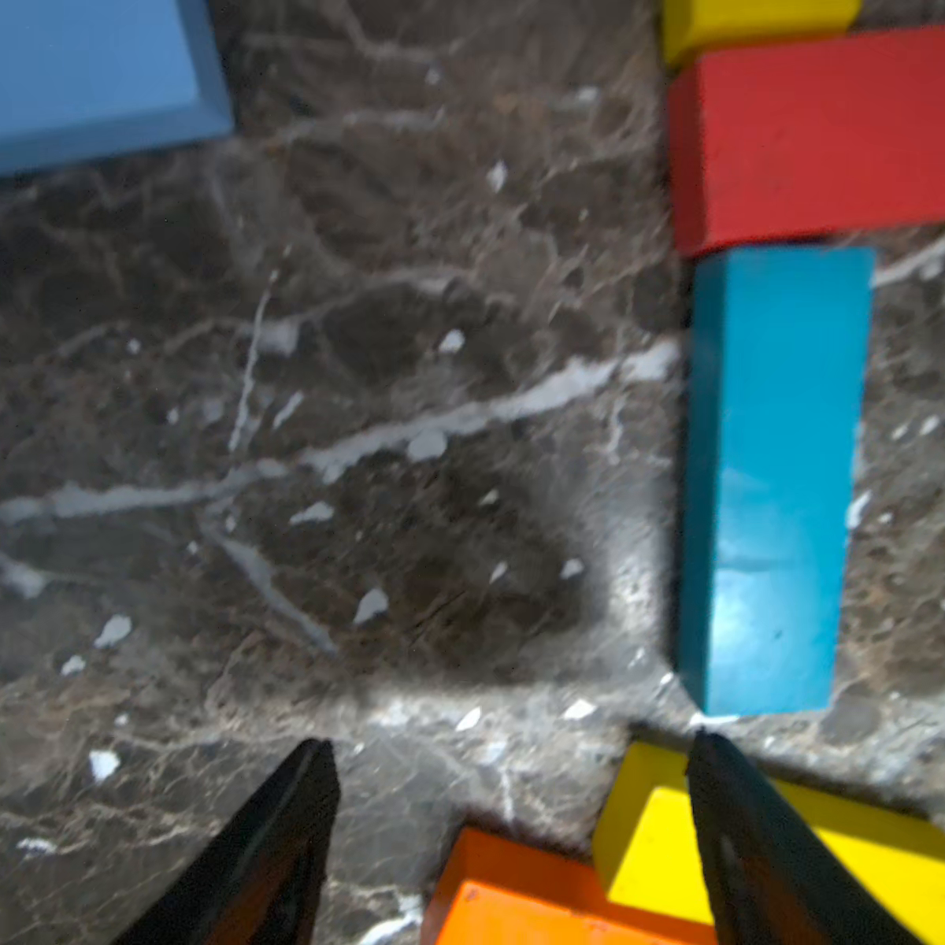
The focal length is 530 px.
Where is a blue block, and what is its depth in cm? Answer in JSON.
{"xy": [782, 300], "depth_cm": 9.7}
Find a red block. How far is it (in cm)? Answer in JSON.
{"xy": [856, 132], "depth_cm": 9.2}
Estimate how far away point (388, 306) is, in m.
0.106
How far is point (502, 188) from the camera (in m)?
0.104
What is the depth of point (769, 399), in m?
0.100
